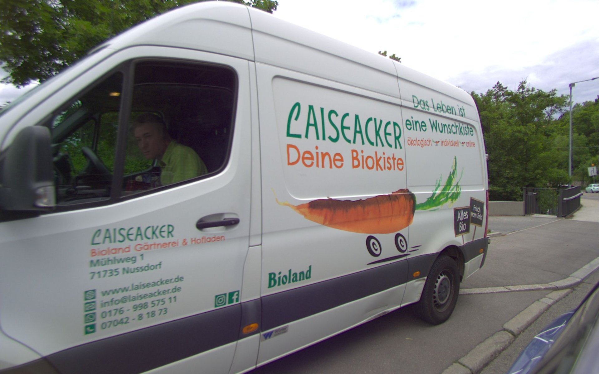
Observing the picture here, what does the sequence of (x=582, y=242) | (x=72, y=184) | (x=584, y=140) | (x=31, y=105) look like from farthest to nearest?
(x=584, y=140), (x=582, y=242), (x=72, y=184), (x=31, y=105)

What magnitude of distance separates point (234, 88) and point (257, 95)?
0.44 feet

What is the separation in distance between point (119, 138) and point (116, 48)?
413 mm

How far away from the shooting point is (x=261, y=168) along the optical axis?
171 centimetres

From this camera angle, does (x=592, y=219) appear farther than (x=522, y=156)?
No

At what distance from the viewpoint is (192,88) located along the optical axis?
1.74 metres

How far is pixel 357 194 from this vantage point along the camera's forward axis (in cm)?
220

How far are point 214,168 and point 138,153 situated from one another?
36 centimetres

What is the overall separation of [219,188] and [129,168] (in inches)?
16.5

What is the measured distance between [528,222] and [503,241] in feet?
20.2

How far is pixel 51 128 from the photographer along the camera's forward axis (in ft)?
4.40

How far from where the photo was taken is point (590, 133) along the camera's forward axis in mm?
77081

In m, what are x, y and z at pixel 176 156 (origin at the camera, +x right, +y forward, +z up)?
(-0.63, 1.64, 0.14)

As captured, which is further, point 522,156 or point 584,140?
point 584,140

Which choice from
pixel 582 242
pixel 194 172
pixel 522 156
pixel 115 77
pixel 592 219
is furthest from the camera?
pixel 522 156

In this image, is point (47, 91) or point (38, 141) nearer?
point (38, 141)

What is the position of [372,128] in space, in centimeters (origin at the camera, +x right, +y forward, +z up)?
(64, 257, 44)

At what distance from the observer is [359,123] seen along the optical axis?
2.45 m

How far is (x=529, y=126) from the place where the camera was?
19086mm

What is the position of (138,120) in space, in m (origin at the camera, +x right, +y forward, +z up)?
(-0.74, 1.45, 0.29)

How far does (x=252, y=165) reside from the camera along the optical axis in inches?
68.4

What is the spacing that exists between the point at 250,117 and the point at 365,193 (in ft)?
3.68

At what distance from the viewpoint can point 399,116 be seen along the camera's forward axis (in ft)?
9.17
